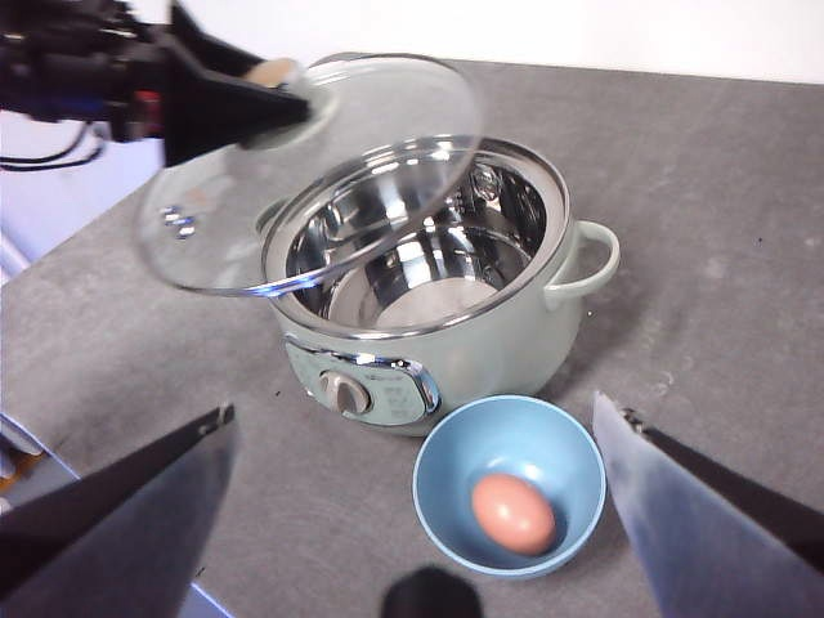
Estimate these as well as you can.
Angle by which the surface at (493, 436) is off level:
65 degrees
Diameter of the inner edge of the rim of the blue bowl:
4.4 in
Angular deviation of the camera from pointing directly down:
45 degrees
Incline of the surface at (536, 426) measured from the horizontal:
67 degrees
